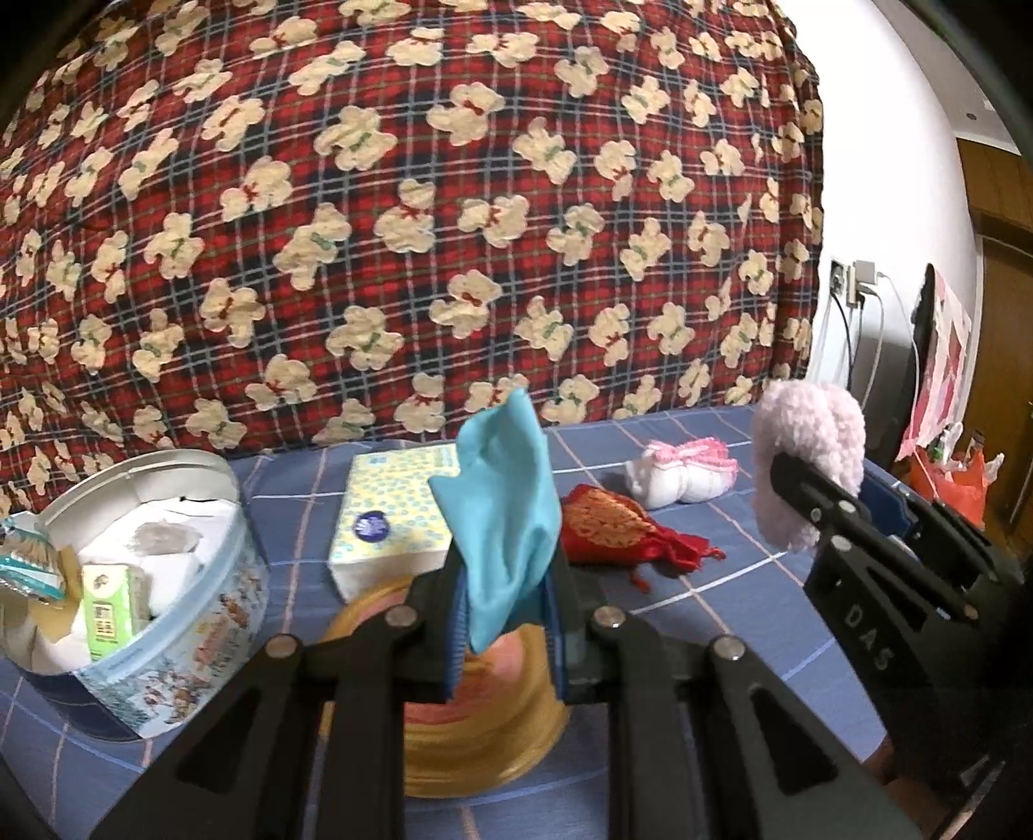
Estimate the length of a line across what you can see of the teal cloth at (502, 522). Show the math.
True size ~ 6.3 cm
Opposite edges: (475, 415), (528, 621)
Size in pixels = sqrt((528 - 475)**2 + (621 - 415)**2) = 213 px
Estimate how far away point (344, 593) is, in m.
0.211
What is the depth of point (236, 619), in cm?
17.4
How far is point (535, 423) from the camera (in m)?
0.111
